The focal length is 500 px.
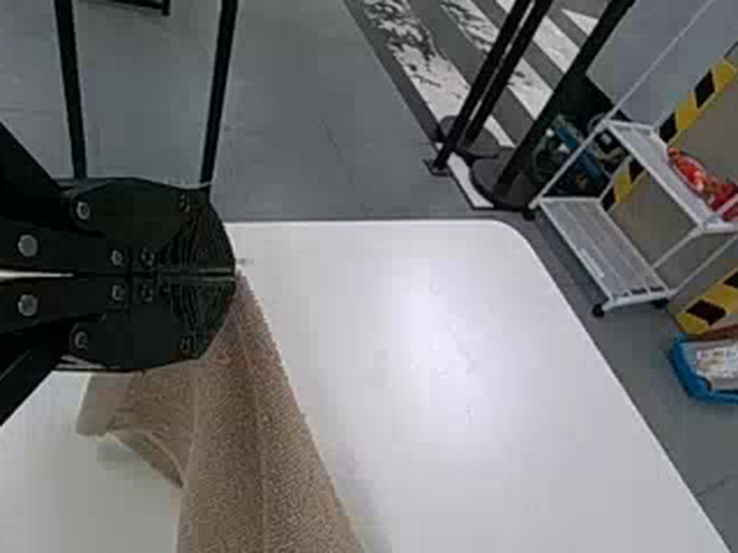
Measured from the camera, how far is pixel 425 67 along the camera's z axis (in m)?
2.77

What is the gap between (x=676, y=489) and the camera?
1.316 ft

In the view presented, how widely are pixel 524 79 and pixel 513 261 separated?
122.46 inches

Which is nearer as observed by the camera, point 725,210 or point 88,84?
point 725,210

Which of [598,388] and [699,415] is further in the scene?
[699,415]

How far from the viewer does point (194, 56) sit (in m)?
2.08

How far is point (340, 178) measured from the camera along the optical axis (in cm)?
188.2

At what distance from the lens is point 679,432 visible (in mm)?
1595

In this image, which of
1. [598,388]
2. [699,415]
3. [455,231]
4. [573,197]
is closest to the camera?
[598,388]

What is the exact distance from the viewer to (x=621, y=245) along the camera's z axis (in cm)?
207.9

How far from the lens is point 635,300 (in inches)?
72.74

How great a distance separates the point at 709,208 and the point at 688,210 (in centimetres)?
11.0

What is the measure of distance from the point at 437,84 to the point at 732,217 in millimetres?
1620

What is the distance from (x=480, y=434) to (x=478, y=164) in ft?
6.53

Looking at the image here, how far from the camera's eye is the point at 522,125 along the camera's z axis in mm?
2708

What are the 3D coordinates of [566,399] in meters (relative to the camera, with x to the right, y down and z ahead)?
(0.173, 0.108, 0.426)

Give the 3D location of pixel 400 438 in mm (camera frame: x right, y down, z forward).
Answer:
(23, 116, 356)

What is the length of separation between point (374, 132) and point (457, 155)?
400 millimetres

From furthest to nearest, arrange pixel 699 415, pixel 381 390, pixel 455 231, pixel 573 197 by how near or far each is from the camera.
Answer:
1. pixel 573 197
2. pixel 699 415
3. pixel 455 231
4. pixel 381 390

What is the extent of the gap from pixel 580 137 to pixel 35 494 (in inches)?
102.58

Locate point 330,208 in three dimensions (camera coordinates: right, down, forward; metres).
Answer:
(-0.129, -0.238, 1.759)

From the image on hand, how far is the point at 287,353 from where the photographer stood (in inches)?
14.65

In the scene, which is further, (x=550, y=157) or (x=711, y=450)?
(x=550, y=157)
